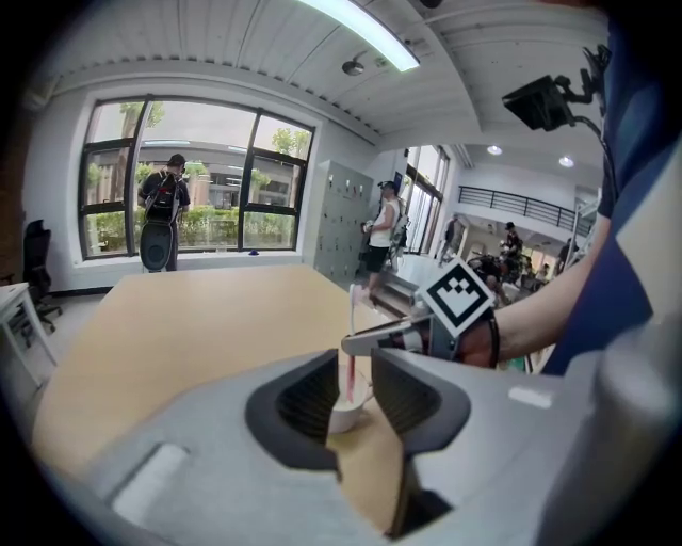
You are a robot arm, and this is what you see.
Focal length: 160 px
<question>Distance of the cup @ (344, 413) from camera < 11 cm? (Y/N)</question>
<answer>N</answer>
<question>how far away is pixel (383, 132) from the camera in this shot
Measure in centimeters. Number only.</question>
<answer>237.2</answer>
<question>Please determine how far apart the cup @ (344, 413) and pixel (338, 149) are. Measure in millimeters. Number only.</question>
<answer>2967</answer>
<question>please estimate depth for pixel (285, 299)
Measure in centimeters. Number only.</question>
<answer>55.6</answer>
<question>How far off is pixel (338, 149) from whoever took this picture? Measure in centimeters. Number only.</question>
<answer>223.4</answer>
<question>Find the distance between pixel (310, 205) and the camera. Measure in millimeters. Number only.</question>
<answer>2234</answer>
